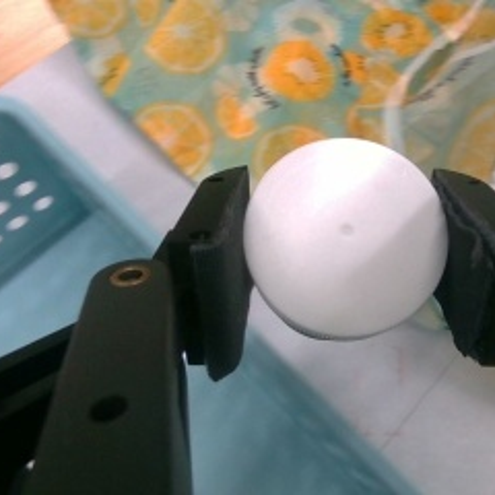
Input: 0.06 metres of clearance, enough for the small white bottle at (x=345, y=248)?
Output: Yes
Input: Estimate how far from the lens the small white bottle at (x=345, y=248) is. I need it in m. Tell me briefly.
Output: From the viewpoint of this photo, the small white bottle at (x=345, y=248) is 0.076 metres away.
